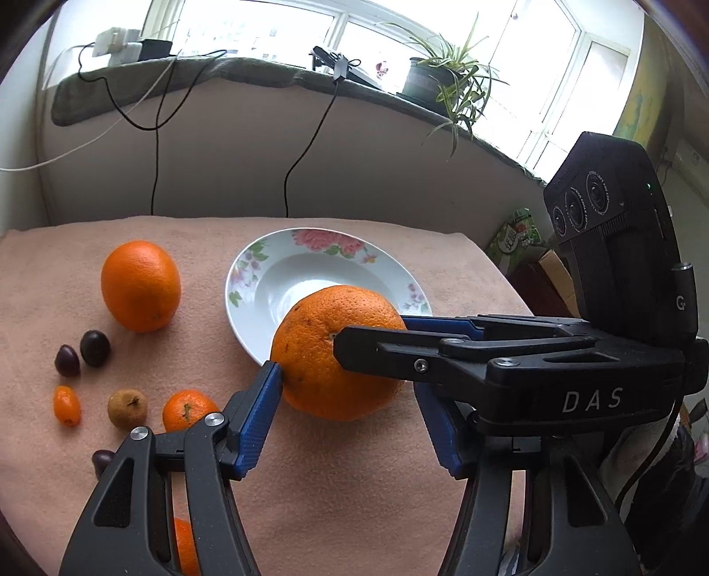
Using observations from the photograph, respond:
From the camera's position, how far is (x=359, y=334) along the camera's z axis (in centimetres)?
10.3

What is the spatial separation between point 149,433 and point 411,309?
22.8cm

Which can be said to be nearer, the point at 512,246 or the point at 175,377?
the point at 175,377

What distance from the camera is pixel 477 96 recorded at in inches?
13.17

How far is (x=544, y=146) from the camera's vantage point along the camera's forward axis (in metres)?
1.43

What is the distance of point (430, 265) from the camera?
368 millimetres

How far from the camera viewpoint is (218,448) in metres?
0.07

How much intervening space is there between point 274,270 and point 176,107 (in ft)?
1.02

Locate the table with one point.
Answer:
(355,488)

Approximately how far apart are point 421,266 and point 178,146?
1.332 feet

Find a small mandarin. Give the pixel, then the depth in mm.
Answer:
(188, 410), 123 mm

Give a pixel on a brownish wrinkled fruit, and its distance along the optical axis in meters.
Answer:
(127, 409), 0.111 meters

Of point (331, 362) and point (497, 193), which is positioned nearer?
point (331, 362)

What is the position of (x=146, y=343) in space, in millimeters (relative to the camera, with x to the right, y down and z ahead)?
(-154, 37, 163)

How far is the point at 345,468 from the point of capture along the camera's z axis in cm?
15.1

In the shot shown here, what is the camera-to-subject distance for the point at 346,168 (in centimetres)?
45.9

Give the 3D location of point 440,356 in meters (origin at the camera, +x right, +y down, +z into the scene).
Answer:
(0.029, 0.020, 0.082)

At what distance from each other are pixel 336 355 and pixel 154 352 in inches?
5.94

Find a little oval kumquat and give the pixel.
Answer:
[67,406]

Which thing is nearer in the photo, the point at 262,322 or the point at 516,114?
the point at 262,322

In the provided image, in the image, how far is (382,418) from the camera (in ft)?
0.61
